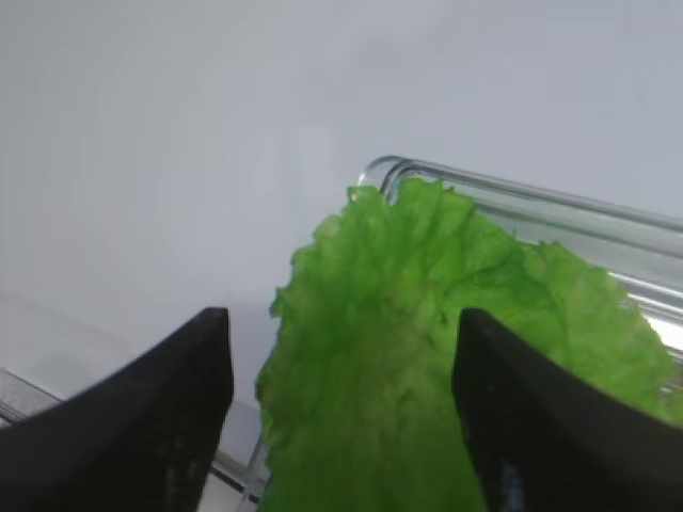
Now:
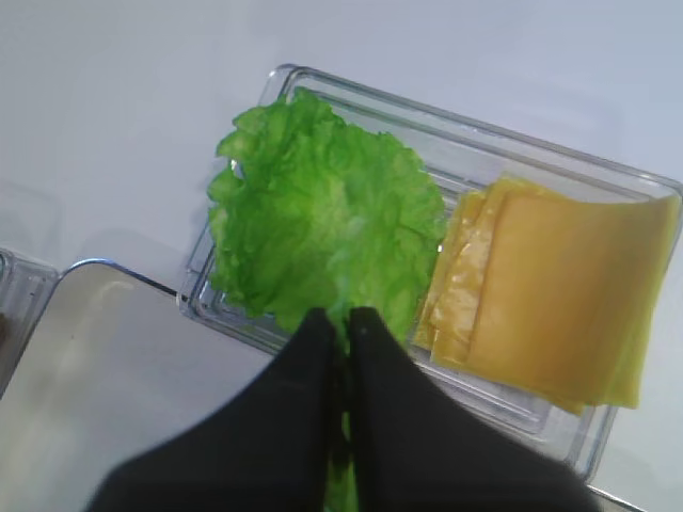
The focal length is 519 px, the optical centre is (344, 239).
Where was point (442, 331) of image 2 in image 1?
out of view
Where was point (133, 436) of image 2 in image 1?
out of view
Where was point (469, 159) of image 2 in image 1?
out of view
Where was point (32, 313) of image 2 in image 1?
hidden
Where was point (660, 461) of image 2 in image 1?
out of view
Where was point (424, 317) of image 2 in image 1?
out of view
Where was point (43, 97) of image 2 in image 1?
[119, 220]
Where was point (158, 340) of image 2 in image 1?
out of view
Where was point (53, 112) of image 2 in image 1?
[129, 237]
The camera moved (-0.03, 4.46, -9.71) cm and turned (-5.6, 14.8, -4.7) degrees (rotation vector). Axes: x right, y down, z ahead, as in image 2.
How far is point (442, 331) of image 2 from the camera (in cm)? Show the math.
Match in image 1: out of view, so can't triangulate
Depth by eye ≈ 25.6 cm
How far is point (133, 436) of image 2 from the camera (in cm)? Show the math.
Match in image 1: out of view, so can't triangulate
Depth by eye ≈ 31.3 cm
